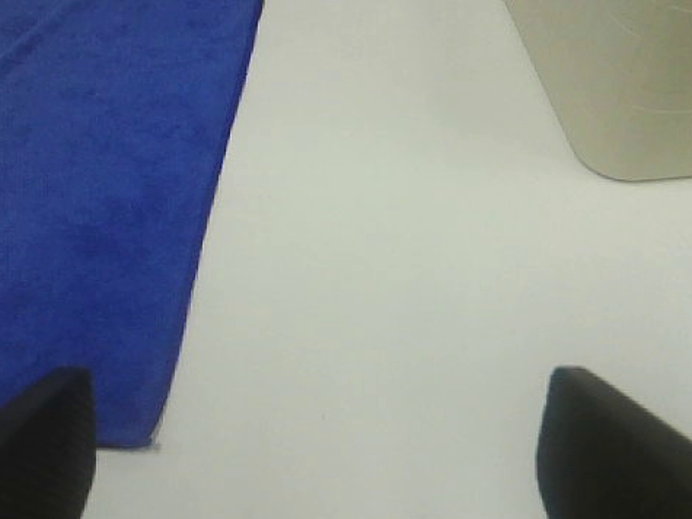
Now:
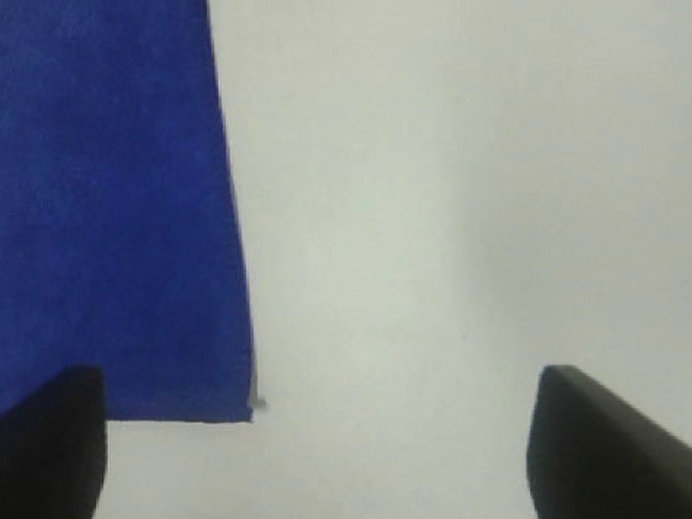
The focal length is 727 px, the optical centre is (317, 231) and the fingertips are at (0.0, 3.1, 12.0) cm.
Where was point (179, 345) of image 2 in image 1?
[107, 393]
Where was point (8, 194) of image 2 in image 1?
[17, 273]
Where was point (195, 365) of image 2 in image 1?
[116, 408]
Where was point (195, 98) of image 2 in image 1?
[186, 244]
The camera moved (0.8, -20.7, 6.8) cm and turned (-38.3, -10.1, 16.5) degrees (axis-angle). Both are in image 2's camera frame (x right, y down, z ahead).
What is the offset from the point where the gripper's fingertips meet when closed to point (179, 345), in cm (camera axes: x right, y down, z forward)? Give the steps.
Same point in image 1: (107, 393)
Lens distortion: small
With the camera's turn undone = (107, 393) rotated by (38.3, 10.1, -16.5) degrees = (217, -72)
Parallax in y = -72 - 345 = -417 px
Pixels from centre = -72 - 231 = -303 px
Depth = (focal length * move down - pixels from centre * move ahead) / parallax = (727 * (-20.7) - (-303) * 6.8) / (-417) = (-15048.9 - (-2060.4)) / (-417) = -12988.5 / (-417) = 31.1 cm
Right of the camera = (x - centre x) * depth / focal length = (179 - 317) * 31.1 / 727 = -5.9 cm
Down from the camera = (y - centre y) * depth / focal length = (345 - 231) * 31.1 / 727 = 4.9 cm
From the fingertips = (right, down, depth) - fingertips = (-5.9, 4.9, 31.1) - (0.0, 3.1, 12.0) = (-5.9, 1.8, 19.1) cm
Is that point where the fingertips would close? no
